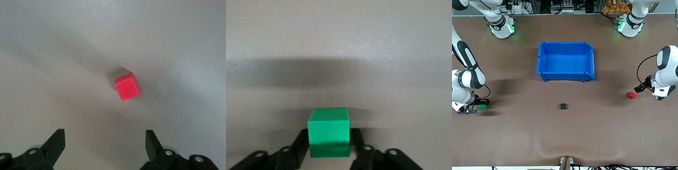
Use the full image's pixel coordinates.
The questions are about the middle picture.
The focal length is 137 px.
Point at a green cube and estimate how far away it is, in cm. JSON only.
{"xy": [329, 136], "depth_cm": 11.5}
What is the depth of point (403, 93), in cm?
14.0
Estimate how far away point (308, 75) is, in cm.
13.7
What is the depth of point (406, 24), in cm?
13.0
